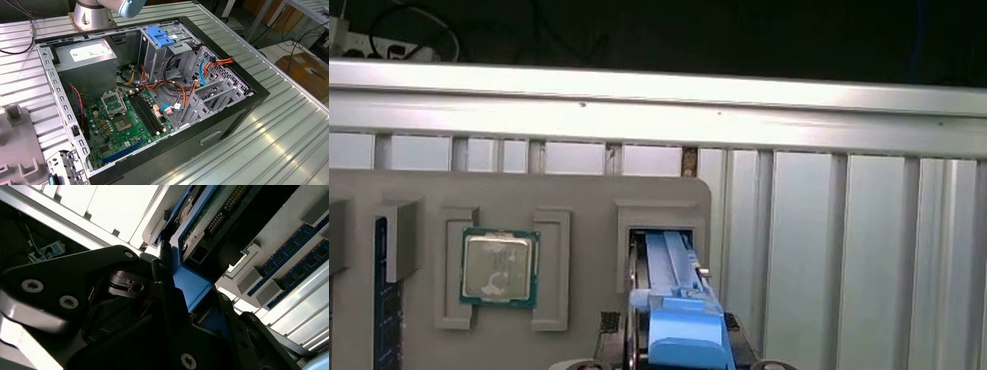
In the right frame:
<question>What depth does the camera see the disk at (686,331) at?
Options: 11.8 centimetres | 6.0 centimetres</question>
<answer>11.8 centimetres</answer>
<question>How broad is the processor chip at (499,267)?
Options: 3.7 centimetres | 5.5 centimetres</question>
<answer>3.7 centimetres</answer>
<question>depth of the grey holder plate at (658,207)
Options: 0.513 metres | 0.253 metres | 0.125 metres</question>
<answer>0.253 metres</answer>
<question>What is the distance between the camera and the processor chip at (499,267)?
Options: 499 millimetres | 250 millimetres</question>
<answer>250 millimetres</answer>
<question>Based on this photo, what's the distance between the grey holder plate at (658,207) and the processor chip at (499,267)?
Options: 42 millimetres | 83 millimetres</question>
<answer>83 millimetres</answer>
